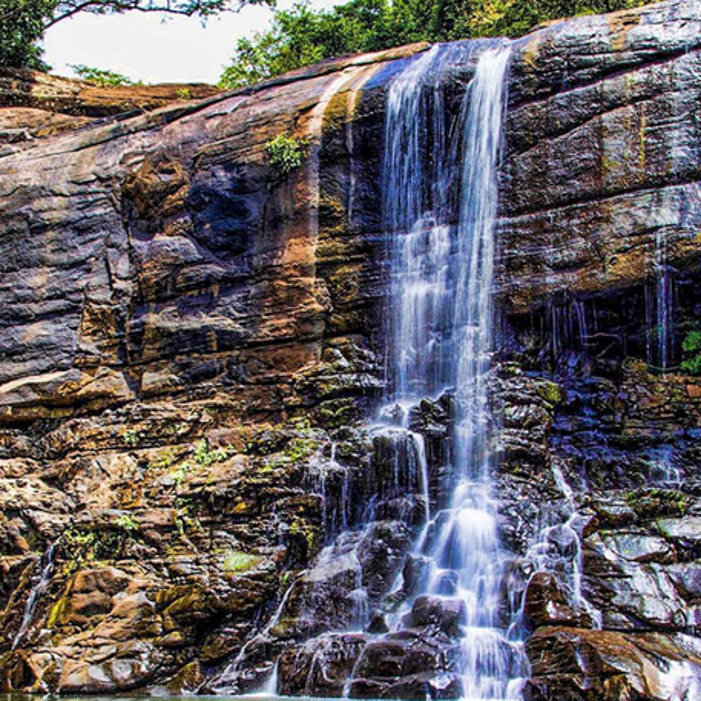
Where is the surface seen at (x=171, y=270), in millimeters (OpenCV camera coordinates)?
(-2890, -1284, 20256)

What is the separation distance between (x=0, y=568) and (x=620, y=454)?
8232 millimetres

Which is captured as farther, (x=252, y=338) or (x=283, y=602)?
(x=252, y=338)

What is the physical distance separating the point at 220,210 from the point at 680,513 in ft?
29.7

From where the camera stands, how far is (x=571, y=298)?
1762 cm

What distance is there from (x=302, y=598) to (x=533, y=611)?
8.92ft

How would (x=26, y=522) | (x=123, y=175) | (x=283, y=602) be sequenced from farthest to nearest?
(x=123, y=175)
(x=26, y=522)
(x=283, y=602)

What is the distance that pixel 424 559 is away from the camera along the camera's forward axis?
47.0 ft

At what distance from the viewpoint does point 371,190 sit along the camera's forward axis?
19330 millimetres

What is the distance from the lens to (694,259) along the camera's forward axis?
1699cm

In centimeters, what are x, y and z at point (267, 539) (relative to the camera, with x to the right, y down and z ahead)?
(-103, 234, 1562)

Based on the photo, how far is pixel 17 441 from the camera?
19572 millimetres

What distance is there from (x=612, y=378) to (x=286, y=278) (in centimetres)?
517

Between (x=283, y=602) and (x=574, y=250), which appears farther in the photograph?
(x=574, y=250)

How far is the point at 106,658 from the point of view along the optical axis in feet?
44.7

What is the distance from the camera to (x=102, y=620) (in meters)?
14.3

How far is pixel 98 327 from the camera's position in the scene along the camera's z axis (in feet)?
66.5

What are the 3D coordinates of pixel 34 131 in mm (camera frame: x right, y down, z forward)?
(-6446, -4475, 25622)

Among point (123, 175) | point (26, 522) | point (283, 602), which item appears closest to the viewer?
point (283, 602)

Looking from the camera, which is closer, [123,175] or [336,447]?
[336,447]

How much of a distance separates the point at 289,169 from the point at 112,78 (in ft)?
48.3

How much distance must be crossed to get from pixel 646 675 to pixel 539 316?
7.39 metres

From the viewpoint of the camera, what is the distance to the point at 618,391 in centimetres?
1754
